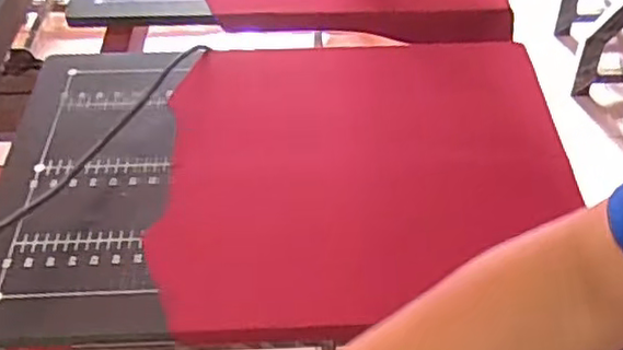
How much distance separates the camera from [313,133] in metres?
0.776

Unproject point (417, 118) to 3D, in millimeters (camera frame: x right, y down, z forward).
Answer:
(123, -65, 797)

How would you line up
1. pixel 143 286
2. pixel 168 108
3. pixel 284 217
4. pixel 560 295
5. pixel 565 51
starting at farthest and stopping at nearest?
pixel 565 51 > pixel 168 108 > pixel 284 217 > pixel 143 286 > pixel 560 295

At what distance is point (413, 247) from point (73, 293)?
330mm

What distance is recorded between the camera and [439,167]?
29.72 inches

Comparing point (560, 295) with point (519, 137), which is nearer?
point (560, 295)

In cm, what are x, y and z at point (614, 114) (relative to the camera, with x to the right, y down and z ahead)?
(94.8, -19.0, 213.2)

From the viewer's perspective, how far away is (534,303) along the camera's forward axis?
1.264 feet

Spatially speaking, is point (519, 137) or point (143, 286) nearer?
point (143, 286)

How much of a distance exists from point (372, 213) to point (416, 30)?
1.141 feet

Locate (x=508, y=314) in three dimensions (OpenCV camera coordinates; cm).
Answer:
(11.2, 7.9, 38.9)

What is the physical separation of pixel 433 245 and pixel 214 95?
0.292 metres

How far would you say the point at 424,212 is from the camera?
730 millimetres

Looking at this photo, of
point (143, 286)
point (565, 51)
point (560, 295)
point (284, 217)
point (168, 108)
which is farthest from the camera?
point (565, 51)

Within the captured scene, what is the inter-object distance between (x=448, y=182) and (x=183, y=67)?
1.172 feet

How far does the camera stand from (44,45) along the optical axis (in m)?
2.573

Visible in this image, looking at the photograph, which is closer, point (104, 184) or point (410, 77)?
point (104, 184)

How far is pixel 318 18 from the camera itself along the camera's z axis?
38.85 inches

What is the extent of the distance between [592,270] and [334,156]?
414mm

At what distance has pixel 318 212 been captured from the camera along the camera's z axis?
720 mm

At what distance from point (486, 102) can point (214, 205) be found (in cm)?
34.7

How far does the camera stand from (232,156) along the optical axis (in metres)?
0.754

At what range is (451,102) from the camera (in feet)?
2.700
